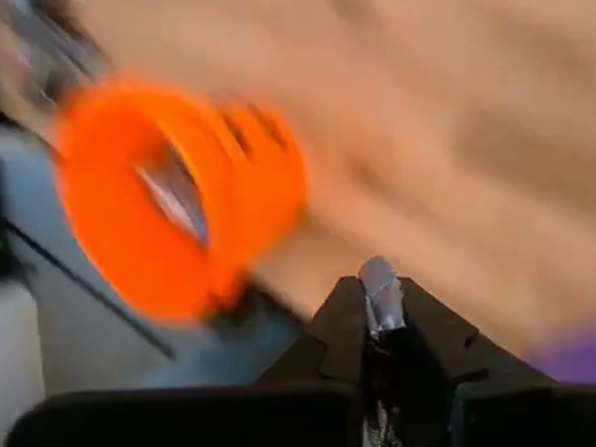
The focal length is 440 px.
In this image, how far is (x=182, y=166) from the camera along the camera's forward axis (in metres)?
0.343

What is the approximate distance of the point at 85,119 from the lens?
0.957ft

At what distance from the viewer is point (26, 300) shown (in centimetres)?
289.9

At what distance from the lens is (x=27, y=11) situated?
46.9 cm

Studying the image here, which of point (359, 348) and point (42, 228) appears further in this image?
point (42, 228)

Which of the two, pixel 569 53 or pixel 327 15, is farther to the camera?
pixel 327 15

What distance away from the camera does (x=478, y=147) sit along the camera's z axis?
0.259 meters

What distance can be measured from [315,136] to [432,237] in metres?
0.113

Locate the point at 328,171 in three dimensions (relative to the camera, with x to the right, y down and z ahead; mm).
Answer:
(24, -39, 328)

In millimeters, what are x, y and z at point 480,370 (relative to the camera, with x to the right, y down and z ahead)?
(26, 21, 60)

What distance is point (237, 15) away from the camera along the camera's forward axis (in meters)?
0.329

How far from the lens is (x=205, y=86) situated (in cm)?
37.0

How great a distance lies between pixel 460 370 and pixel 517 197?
22.8 centimetres

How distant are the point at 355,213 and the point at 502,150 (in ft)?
0.377

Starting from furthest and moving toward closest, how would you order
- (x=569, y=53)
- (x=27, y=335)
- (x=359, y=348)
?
1. (x=27, y=335)
2. (x=569, y=53)
3. (x=359, y=348)

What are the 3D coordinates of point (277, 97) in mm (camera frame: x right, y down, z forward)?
(-14, -95, 332)

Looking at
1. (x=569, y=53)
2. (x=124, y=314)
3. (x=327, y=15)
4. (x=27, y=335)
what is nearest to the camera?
(x=569, y=53)

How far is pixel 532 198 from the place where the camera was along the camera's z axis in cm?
25.0

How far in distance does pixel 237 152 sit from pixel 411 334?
20.9 centimetres

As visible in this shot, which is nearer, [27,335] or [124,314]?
[124,314]

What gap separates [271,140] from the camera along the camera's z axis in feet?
1.011

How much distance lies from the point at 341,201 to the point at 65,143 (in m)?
0.192

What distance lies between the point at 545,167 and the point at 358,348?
22.4 cm
